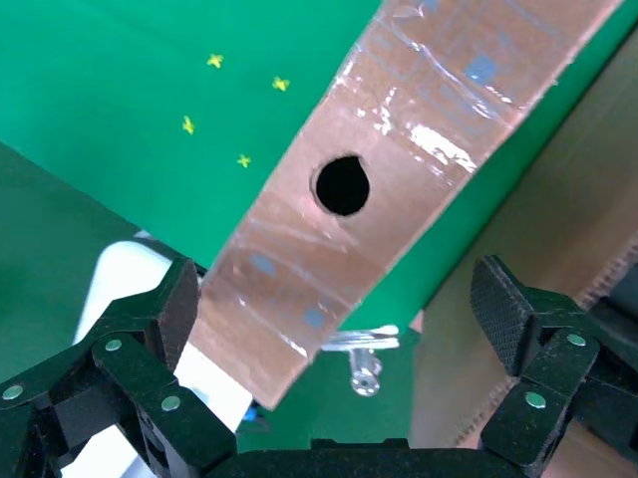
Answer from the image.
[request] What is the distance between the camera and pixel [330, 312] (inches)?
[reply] 6.5
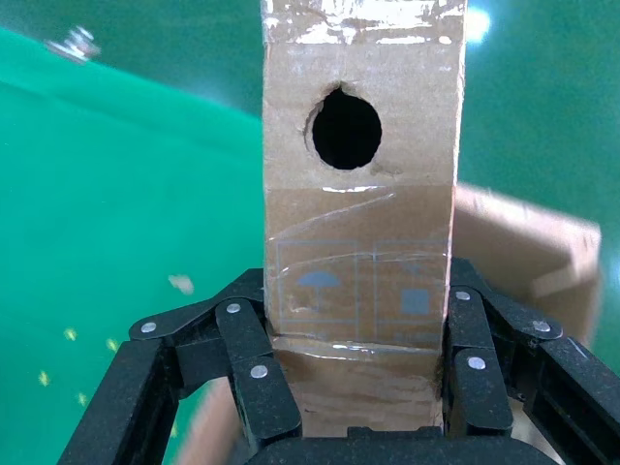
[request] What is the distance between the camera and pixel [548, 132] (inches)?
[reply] 21.8
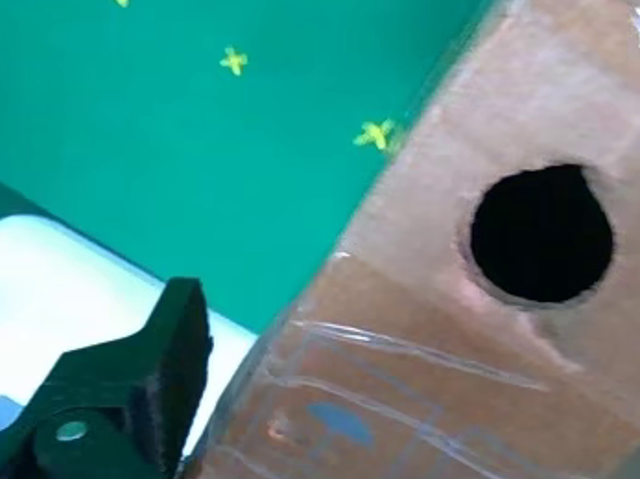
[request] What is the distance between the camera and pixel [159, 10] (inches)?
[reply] 14.1
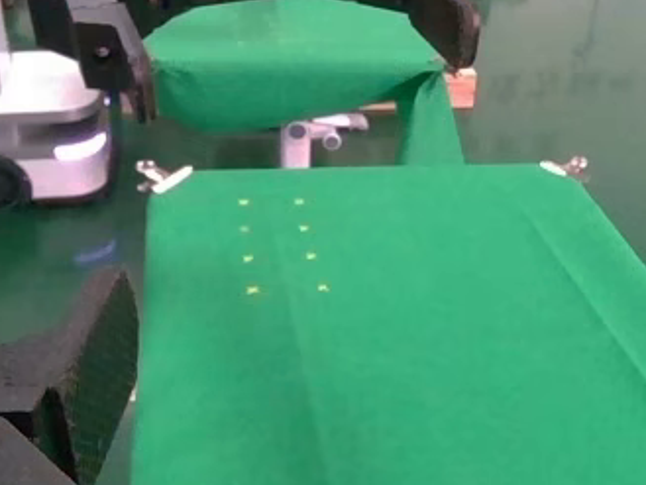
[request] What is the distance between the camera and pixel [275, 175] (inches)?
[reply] 42.7
